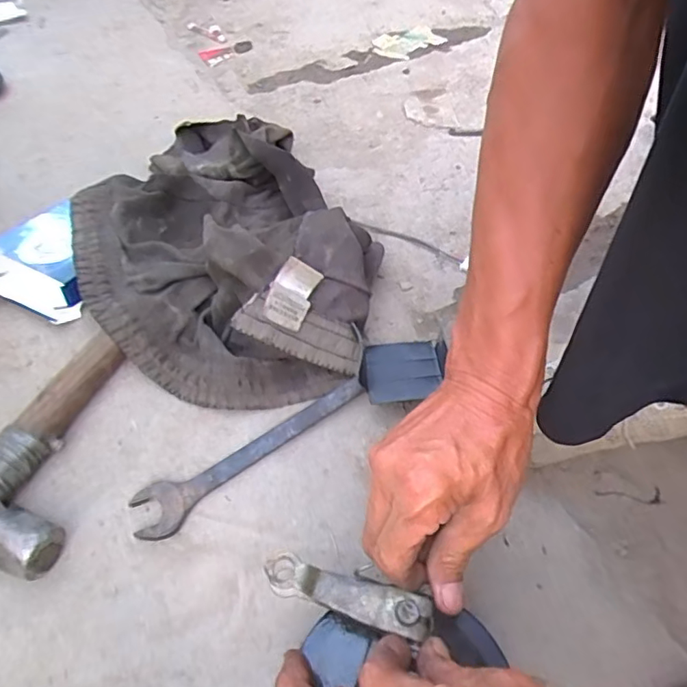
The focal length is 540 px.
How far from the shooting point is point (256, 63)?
85.8 centimetres

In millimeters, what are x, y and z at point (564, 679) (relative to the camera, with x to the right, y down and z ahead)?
(138, 210, 339)

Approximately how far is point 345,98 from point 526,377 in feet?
2.067

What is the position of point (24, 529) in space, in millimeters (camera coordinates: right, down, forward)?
(-207, 121, 352)

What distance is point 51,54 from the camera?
0.810m

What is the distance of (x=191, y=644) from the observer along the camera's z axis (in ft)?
1.140

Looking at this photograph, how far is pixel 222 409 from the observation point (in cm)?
45.3

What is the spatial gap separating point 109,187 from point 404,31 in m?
0.652

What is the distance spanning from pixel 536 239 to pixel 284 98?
61.9 centimetres

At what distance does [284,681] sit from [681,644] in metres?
0.270

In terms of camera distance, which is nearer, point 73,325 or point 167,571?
point 167,571

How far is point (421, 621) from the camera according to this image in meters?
0.303

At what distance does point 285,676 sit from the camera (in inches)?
10.70

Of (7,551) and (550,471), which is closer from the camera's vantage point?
(7,551)

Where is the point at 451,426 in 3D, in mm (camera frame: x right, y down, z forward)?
(61, 47, 309)

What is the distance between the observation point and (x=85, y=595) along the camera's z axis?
363mm

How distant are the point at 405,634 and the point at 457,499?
3.24 inches

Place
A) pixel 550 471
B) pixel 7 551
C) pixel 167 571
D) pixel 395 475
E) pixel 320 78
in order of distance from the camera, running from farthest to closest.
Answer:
pixel 320 78 → pixel 550 471 → pixel 167 571 → pixel 7 551 → pixel 395 475

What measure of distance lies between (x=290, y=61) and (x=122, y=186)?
0.464 meters

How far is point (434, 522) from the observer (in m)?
0.287

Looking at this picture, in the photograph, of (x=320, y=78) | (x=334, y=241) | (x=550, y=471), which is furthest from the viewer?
(x=320, y=78)

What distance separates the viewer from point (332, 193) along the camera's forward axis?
0.660 meters
